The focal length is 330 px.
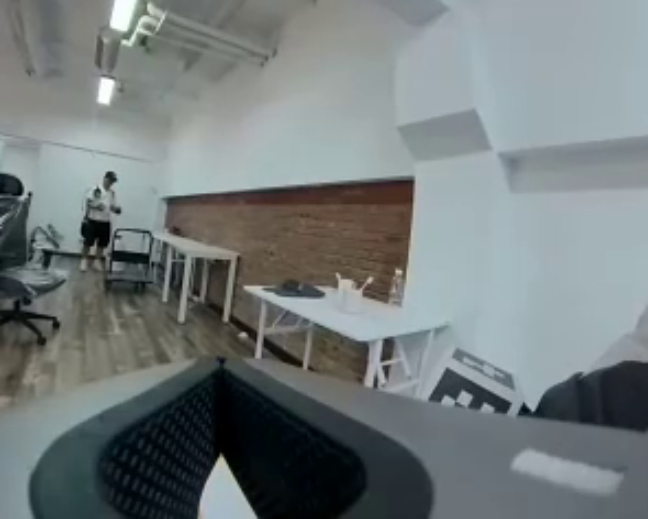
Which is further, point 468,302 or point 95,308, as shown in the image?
point 95,308

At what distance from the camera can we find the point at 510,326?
4.938ft

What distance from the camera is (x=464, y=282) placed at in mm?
1507

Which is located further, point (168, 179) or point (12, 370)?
point (168, 179)

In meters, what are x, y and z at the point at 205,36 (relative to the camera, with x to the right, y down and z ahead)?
(-0.988, -2.056, 2.480)

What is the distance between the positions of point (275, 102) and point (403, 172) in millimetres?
1617

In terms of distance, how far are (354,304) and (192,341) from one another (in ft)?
5.978

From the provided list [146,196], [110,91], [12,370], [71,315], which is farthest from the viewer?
[146,196]

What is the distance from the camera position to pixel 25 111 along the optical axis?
11.596 ft

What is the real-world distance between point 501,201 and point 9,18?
5.240 metres

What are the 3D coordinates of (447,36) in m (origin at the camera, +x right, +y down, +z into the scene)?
(0.615, -0.957, 1.329)

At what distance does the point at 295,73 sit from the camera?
8.508ft

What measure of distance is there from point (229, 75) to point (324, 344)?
329.4 cm

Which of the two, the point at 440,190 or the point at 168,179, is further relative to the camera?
the point at 168,179

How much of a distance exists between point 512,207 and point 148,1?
2960 mm

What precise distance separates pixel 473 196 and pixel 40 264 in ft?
9.883

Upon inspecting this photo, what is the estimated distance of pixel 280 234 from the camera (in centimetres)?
292.5

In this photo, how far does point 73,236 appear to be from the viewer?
14.468 ft

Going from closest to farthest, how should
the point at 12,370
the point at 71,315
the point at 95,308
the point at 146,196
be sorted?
the point at 12,370, the point at 71,315, the point at 95,308, the point at 146,196

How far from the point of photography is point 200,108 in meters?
4.265

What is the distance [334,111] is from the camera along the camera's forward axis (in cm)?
224.3

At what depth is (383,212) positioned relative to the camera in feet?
6.901

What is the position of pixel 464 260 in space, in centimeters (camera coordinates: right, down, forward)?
(61.8, 1.6, 150.9)
